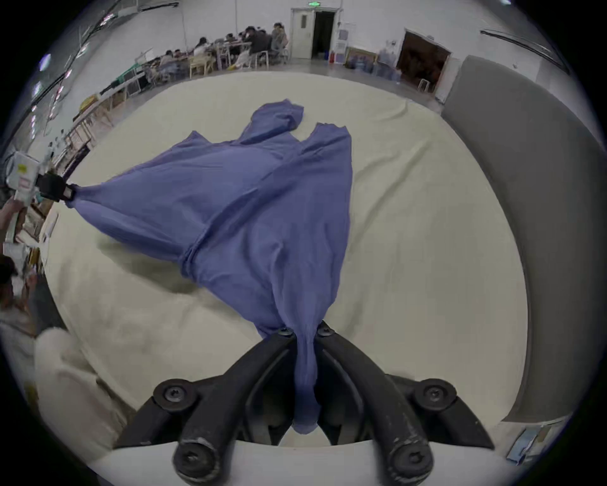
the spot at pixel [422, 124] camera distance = 0.51 m
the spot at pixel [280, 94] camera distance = 0.50 m
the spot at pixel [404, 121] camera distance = 0.48 m
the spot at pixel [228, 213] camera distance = 0.18 m
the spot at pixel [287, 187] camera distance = 0.26 m
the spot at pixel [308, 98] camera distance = 0.49 m
